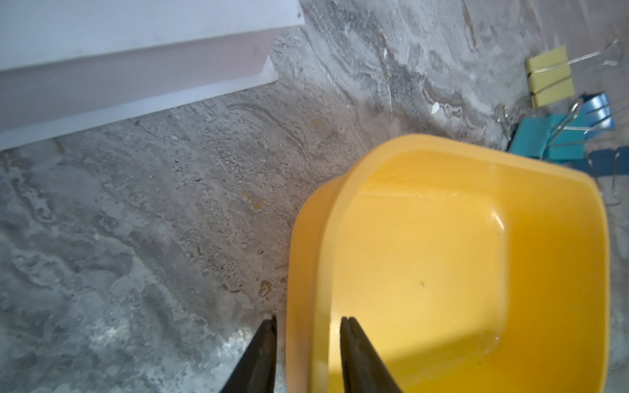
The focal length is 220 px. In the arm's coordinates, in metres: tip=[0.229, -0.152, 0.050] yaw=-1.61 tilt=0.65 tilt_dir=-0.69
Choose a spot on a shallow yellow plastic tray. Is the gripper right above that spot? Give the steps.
Shallow yellow plastic tray: pixel (450, 244)
Where the gripper would land: (285, 293)
Gap right in the picture ≈ 0.135 m
Gap up in the picture ≈ 0.017 m
Picture right, in the arm's axes = (cos(yaw), sin(yaw)) = (cos(-1.61), sin(-1.61)) = (-0.039, -0.999)
Picture up, in the arm's axes = (-sin(yaw), cos(yaw)) = (0.999, -0.039)
Move = gap right × picture right + gap up × picture up = 0.135 × (-0.039, -0.999) + 0.017 × (0.999, -0.039) = (0.012, -0.136) m
New position = tip + move = (0.229, -0.152) + (0.012, -0.136) = (0.241, -0.288) m
Distance to move = √(0.012² + (-0.136)²) = 0.137 m
Lined up (within 0.02 m)? 0.137 ≥ 0.02, so no
